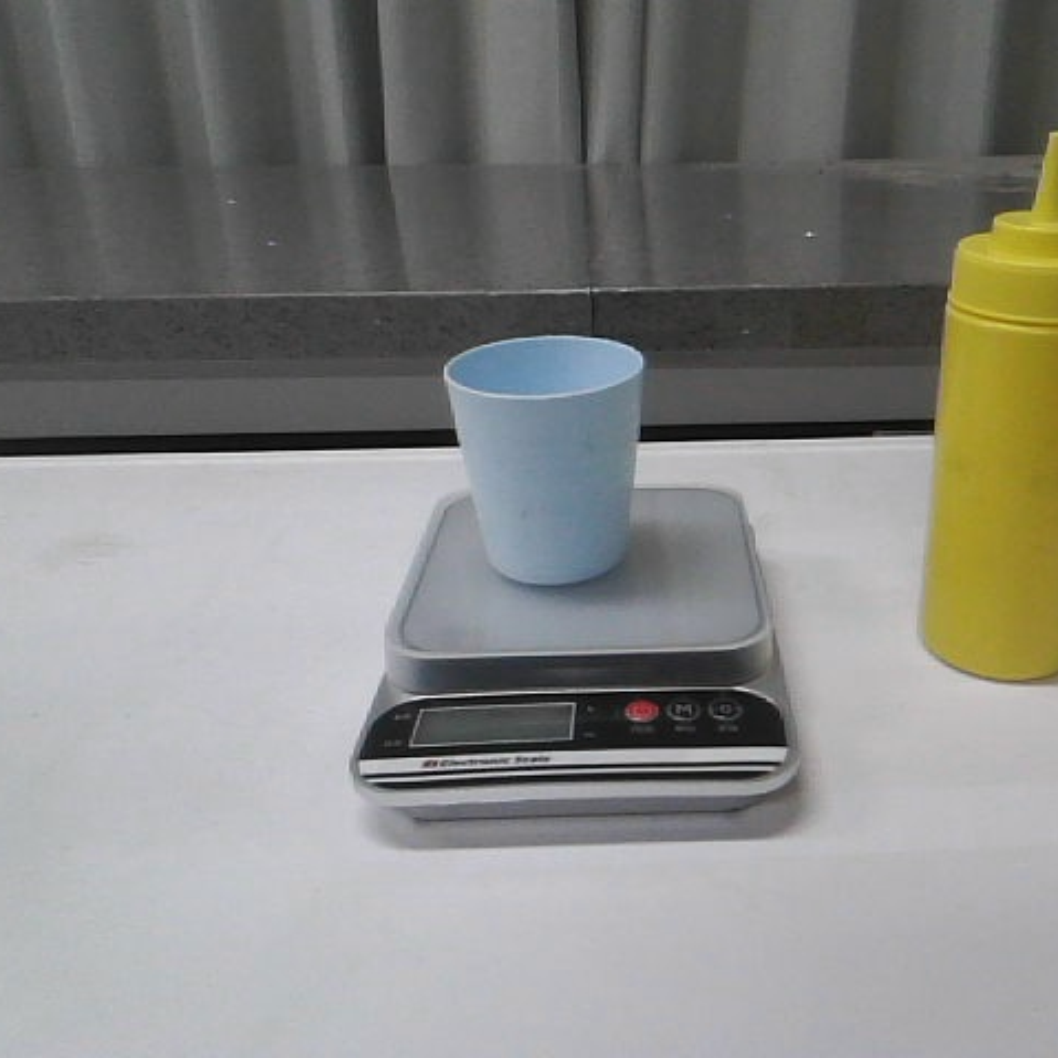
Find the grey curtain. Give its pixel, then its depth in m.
(250, 80), 1.202 m
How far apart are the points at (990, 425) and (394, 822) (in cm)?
24.6
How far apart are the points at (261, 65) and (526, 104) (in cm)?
31.0
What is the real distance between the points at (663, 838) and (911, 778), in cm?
9.0
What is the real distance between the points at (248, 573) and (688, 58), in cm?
86.9
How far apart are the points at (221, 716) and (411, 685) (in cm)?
8.5
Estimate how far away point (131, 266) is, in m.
1.252
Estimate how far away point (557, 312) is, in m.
0.629
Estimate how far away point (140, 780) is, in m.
0.378
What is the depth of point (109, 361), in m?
0.638
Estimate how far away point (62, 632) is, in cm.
47.1
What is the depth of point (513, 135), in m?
1.195
